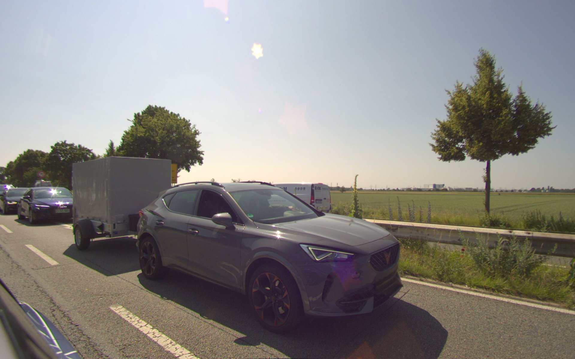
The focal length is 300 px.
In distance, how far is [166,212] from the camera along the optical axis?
451 centimetres

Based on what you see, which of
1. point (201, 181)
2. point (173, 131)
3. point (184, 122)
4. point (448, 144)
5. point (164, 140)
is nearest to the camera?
point (201, 181)

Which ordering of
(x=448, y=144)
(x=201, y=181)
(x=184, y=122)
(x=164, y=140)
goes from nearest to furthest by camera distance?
(x=201, y=181), (x=448, y=144), (x=164, y=140), (x=184, y=122)

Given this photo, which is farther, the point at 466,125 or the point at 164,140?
the point at 164,140

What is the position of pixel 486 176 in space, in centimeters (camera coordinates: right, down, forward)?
(1176, -13, 1728)

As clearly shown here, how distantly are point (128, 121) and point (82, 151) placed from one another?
1784 inches

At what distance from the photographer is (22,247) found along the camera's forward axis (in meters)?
7.36

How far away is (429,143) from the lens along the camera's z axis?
1943 cm

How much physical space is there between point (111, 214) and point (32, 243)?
3.70 meters

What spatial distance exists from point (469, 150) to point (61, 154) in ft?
256

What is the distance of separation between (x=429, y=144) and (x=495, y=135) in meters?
4.10

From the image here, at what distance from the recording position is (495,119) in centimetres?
1622

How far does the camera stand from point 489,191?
17.2m

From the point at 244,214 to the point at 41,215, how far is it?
11045mm

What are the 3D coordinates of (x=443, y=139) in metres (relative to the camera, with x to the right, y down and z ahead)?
(9.99, -2.37, 18.61)

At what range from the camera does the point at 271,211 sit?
16.5 ft

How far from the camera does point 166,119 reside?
3700 cm

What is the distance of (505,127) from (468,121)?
6.39 feet

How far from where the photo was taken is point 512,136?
50.7 ft

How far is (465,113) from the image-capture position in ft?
53.3

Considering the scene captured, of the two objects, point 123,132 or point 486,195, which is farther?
point 123,132

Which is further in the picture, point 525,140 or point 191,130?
point 191,130

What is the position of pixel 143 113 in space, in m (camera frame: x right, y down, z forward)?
(-18.80, -8.51, 40.40)
